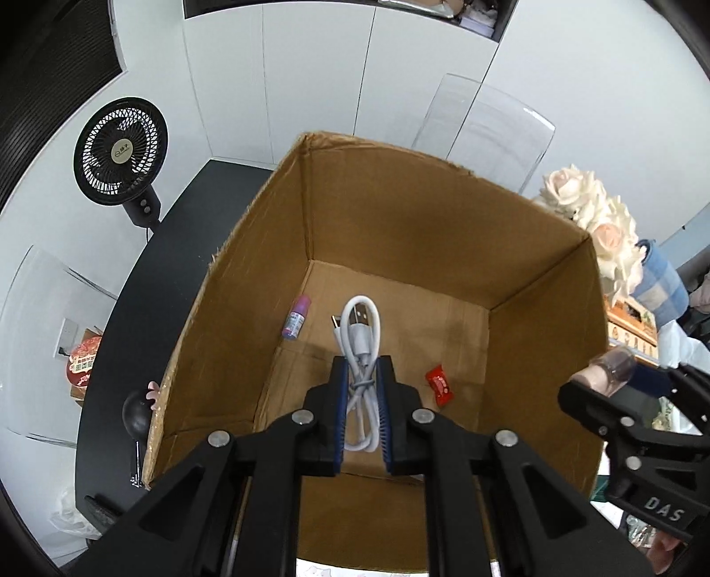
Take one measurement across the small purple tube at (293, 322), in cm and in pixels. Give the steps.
Physical span ≈ 6.0 cm
Endpoints: (286, 339), (306, 295)
Apparent span = √((306 − 286)² + (339 − 295)²) = 48 px
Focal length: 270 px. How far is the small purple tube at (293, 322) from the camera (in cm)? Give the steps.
Distance from the camera = focal length × physical span / apparent span = 270 × 6.0 / 48 = 33.8 cm
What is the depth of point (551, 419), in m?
0.187
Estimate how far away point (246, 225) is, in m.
0.161
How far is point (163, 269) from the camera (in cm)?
35.4
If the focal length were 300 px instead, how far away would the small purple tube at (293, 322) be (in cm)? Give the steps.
Distance from the camera = focal length × physical span / apparent span = 300 × 6.0 / 48 = 37.5 cm
